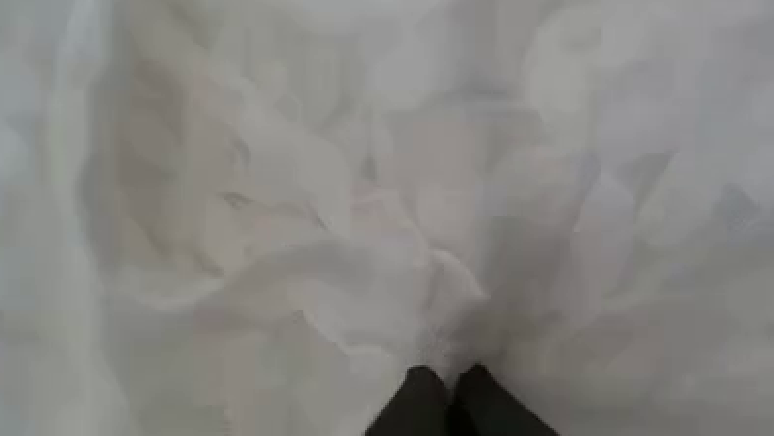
Vertical fingertip aim correction toward the white garment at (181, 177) (wrist cam)	Up.
the white garment observed depth	13.1 centimeters.
sideways alignment to the white garment	Left by 5.3 centimeters.
